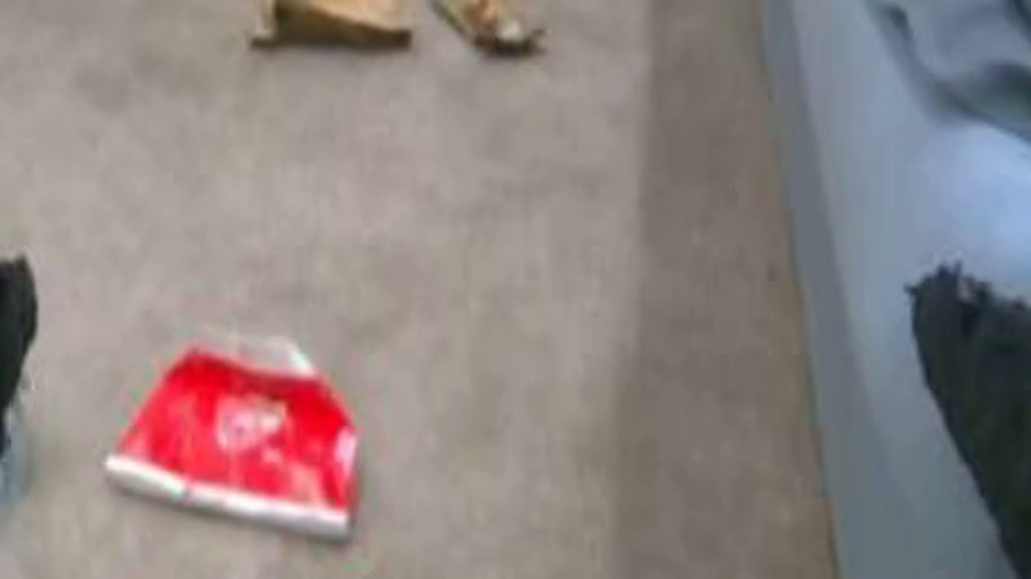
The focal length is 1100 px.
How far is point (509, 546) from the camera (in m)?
0.714
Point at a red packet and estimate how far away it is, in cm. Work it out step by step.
Position in the image: (244, 431)
Edge pixels: (145, 403), (356, 451)
Apparent size = sqrt((356 - 145)^2 + (451 - 403)^2) = 216 px
True size: about 15.1 cm
Distance from the camera = focal length * true size / apparent size = 1100 * 15.1 / 216 = 76.9 cm
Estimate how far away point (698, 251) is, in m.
0.970
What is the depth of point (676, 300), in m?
0.918
